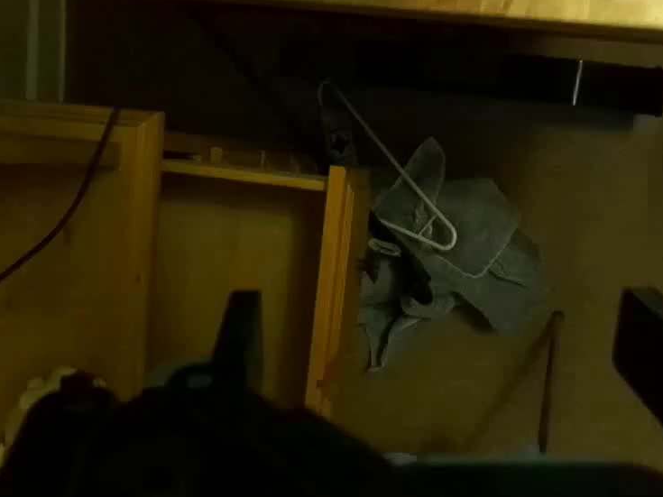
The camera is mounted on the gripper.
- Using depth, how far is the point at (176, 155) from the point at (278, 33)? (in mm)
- 621 mm
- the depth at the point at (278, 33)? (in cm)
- 113.8 cm
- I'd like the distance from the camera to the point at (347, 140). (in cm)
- 113.5 cm
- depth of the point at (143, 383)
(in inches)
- 22.3 in
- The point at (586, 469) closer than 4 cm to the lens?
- no
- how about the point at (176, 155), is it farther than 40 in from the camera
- no
